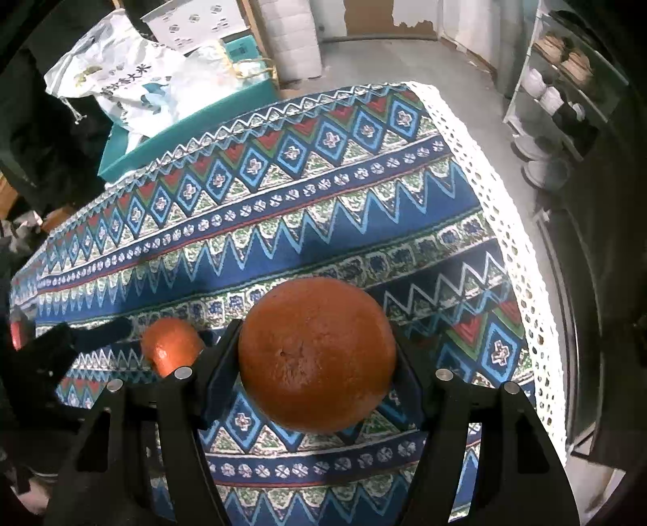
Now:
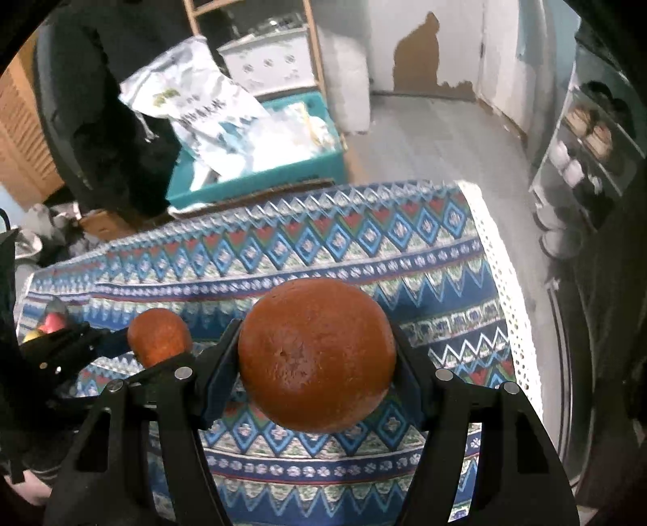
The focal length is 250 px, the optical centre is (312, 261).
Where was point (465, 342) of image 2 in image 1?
[441, 278]
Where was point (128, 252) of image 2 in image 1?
[62, 238]
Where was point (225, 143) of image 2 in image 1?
[148, 103]
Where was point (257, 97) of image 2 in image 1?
[186, 54]
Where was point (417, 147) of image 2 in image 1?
hidden
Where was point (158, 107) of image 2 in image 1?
[80, 86]
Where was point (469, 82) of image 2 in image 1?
[429, 22]
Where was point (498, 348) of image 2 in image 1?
[492, 284]
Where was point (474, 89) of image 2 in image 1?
[435, 28]
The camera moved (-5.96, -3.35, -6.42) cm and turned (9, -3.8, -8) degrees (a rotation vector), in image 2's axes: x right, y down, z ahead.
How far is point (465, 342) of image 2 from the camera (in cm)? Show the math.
Match in image 1: (441, 278)
Lens distortion: too large to triangulate
Depth by eye ≈ 20.0 cm
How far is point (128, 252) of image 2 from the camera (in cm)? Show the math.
Match in image 1: (62, 238)
Lens distortion: too large to triangulate
Depth by eye ≈ 33.0 cm
